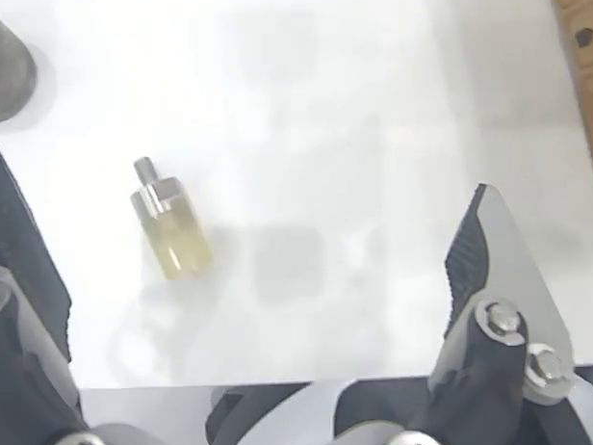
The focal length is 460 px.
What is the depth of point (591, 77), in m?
0.257
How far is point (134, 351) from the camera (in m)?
0.226
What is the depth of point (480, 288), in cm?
9.4
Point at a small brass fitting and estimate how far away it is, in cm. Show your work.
Pixel: (170, 230)
Opposite edges: (140, 158), (194, 276)
Span in the image = sqrt((194 - 140)**2 + (276 - 158)**2) = 130 px
Actual span ~ 6.2 cm
Distance from the camera = focal length * actual span / span in the image = 460 * 6.2 / 130 = 21.9 cm
